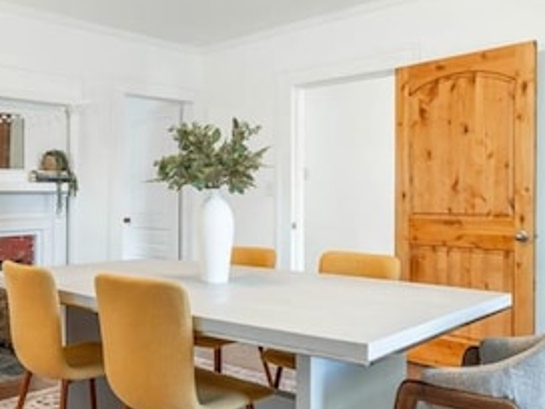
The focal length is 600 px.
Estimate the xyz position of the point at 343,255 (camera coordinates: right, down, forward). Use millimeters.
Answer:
(340, 253, 3040)

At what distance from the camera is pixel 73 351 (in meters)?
2.51

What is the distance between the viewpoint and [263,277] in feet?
8.83

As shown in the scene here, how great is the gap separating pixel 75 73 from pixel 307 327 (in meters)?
3.55

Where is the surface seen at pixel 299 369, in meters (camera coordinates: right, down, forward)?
(0.07, 0.49, 1.82)

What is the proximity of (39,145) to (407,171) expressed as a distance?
8.53 ft

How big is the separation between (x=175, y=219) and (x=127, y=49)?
65.1 inches

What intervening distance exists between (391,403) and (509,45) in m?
2.41

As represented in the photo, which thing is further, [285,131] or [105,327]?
[285,131]

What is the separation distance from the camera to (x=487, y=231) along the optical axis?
3701 mm

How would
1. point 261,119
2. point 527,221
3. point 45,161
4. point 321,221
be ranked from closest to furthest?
point 527,221, point 45,161, point 261,119, point 321,221

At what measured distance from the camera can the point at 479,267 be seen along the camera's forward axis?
374 centimetres

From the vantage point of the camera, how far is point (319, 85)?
4.83 metres

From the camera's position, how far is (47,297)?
212 centimetres

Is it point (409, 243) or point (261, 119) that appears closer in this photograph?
point (409, 243)

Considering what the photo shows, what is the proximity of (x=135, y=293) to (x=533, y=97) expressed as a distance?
2699 mm

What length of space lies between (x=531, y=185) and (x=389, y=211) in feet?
7.38

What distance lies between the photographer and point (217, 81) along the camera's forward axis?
5421 mm

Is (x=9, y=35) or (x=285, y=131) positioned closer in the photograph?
(x=9, y=35)

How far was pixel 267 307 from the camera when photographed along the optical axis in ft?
6.27

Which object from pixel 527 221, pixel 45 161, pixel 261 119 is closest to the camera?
pixel 527 221

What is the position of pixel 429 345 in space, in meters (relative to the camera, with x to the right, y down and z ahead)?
(0.98, 0.90, 3.95)

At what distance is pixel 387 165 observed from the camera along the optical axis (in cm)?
574
